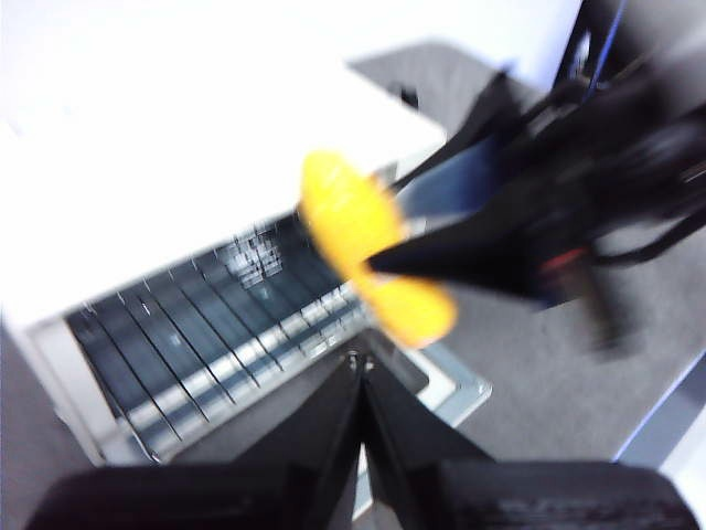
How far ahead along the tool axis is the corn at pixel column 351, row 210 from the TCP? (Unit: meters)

Approx. 0.121 m

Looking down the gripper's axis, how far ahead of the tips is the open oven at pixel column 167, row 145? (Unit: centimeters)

Approx. 29.8 cm

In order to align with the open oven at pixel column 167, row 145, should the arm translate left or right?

Left

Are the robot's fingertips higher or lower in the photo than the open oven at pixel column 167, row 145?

Lower

